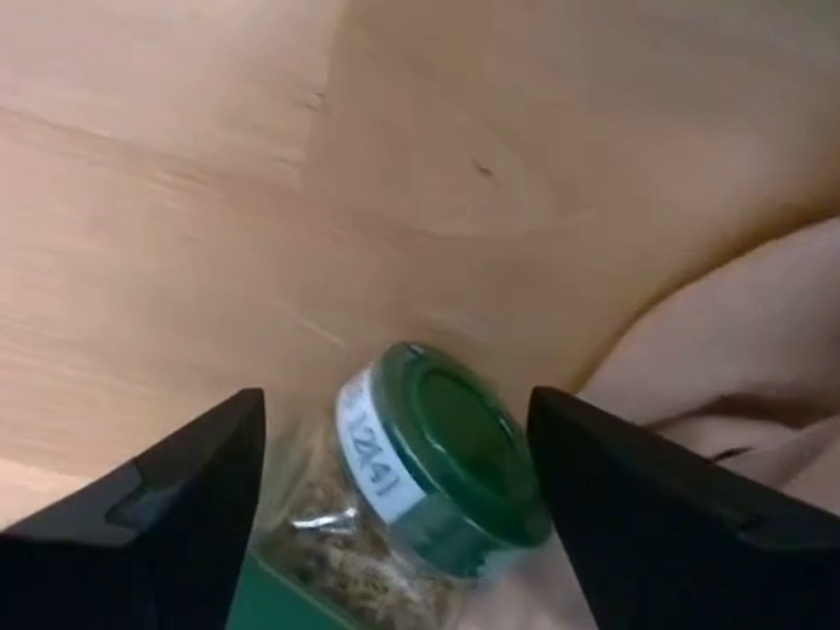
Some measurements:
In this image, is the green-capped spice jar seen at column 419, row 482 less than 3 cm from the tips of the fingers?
yes
